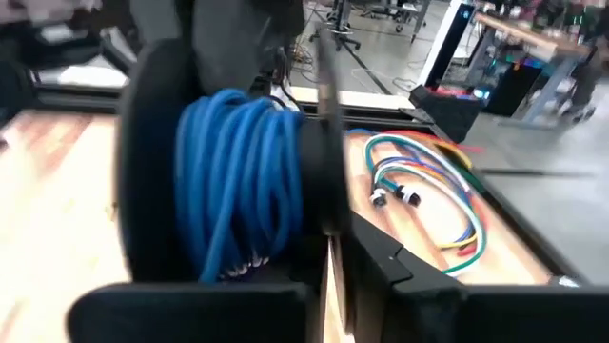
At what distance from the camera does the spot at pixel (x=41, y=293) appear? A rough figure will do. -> Depth: 1 foot.
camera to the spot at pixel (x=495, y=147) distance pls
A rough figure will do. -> Approximately 8 feet.
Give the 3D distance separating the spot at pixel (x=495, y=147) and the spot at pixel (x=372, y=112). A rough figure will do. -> That's roughly 7 feet.
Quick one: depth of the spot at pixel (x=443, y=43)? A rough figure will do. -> Roughly 7 feet from the viewpoint.
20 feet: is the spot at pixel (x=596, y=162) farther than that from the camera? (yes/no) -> No
